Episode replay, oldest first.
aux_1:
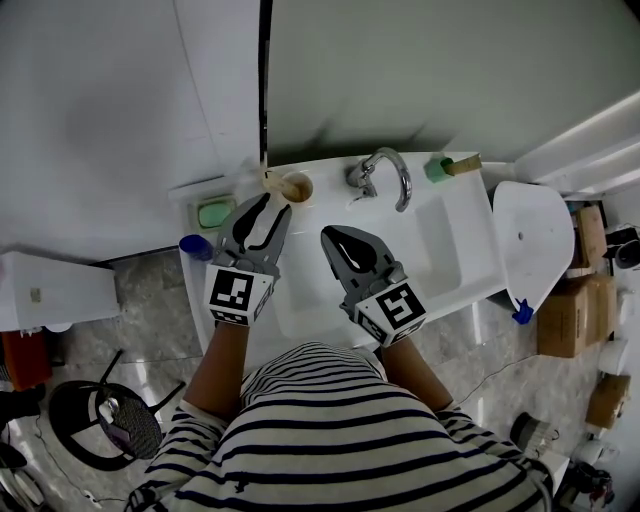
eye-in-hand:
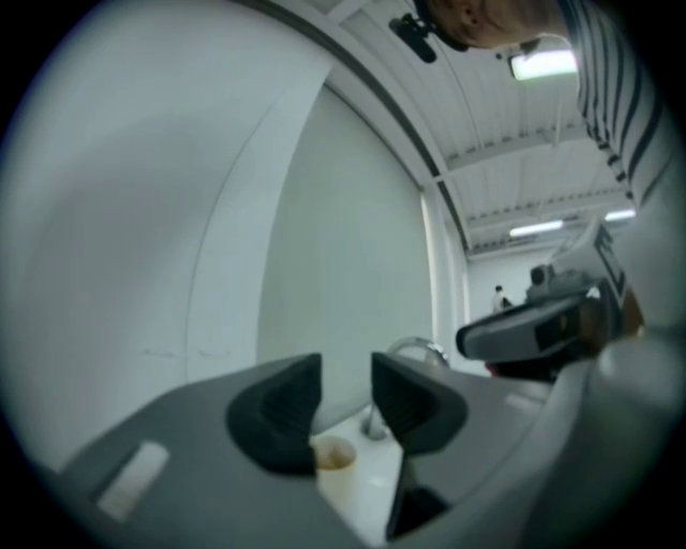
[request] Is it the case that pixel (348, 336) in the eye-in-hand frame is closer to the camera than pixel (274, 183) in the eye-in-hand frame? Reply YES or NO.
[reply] NO
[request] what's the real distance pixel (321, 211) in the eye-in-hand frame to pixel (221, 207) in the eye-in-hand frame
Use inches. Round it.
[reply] 15 inches
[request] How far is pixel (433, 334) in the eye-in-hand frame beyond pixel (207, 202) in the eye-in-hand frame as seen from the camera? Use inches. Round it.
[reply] 45 inches
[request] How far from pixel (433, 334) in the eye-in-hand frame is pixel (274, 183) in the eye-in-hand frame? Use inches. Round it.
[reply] 62 inches
